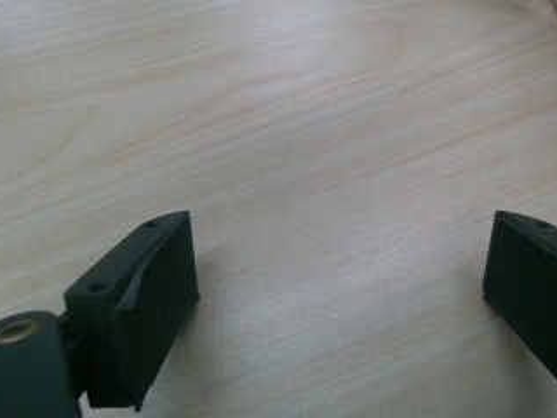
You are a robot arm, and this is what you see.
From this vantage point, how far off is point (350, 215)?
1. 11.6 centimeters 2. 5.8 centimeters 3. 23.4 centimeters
1
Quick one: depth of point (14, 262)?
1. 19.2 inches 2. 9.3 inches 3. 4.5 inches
3
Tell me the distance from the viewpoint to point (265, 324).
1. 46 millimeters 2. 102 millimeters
2
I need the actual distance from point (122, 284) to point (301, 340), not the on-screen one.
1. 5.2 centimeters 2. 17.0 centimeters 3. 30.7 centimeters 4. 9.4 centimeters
1
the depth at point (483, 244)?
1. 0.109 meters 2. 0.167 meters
1
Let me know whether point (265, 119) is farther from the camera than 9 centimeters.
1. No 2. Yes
2
